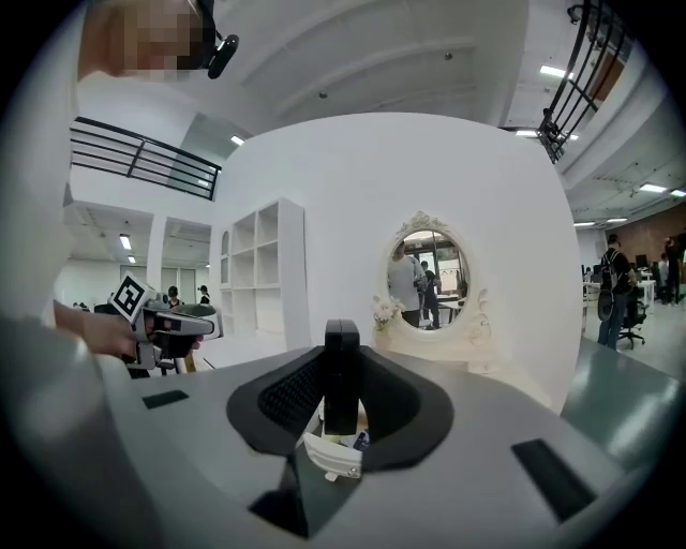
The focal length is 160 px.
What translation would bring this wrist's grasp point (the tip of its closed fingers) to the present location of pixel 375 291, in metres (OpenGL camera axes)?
(0.202, -0.063, -0.857)

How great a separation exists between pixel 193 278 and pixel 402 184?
5722 millimetres

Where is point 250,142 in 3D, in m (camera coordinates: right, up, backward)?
(-1.413, 1.975, -1.887)

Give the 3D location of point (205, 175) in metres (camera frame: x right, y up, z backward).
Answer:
(-2.591, 1.814, -2.242)

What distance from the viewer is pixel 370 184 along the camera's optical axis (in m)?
0.99

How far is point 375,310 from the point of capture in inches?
31.85

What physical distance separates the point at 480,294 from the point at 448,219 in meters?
0.43

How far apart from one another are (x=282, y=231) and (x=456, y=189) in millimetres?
1103

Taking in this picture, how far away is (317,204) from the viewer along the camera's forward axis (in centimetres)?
118.9

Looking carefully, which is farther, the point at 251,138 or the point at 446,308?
the point at 251,138

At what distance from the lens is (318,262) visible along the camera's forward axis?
116.7 cm

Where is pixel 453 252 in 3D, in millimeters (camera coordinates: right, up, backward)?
(597, 104, -778)

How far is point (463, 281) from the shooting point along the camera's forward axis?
29.62 inches

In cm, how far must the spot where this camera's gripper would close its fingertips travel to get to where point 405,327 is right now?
85.4

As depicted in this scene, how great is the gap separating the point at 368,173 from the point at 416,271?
726mm

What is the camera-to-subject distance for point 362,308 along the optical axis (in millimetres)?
1002

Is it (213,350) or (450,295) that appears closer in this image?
(450,295)

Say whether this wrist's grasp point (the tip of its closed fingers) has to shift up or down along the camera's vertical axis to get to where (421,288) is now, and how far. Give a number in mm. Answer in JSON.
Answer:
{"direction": "down", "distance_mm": 42}

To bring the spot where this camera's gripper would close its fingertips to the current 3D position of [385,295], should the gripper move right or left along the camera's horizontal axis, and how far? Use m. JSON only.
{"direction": "right", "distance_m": 0.246}

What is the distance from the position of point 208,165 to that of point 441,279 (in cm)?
388.3

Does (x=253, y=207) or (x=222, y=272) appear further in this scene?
(x=253, y=207)

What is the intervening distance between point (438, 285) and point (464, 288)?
141mm

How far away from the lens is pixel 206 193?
2.28 metres

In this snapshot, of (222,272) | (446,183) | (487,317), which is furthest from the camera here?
(222,272)

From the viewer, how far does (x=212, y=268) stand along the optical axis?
2.09m

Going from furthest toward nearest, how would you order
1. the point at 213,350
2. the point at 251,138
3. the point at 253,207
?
the point at 251,138, the point at 253,207, the point at 213,350

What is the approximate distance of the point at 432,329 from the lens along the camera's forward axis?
2.663ft
